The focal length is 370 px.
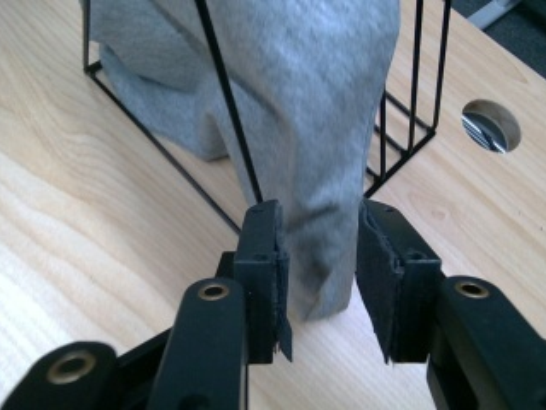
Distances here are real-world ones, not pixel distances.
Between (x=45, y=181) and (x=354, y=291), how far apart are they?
0.192m

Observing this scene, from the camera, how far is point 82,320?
194 millimetres

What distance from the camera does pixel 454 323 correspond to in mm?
62

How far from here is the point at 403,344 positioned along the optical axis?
0.247 ft

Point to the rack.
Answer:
(418, 69)

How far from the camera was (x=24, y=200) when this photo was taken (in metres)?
0.216

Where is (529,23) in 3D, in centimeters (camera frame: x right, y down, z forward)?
(100.0, -70.8, 139.3)

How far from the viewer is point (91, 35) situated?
0.230 meters

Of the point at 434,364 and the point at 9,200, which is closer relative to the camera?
the point at 434,364

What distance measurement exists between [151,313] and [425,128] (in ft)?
0.732

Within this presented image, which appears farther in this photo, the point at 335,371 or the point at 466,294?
the point at 335,371

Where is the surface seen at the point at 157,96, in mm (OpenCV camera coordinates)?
(-76, -71, 247)

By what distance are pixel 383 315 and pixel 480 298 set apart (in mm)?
21

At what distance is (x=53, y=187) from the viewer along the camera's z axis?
0.221 m

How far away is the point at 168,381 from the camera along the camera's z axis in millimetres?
50

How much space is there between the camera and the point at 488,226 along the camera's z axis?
247 millimetres

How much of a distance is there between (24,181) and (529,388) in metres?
0.251

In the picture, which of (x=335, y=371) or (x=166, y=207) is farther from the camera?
(x=166, y=207)
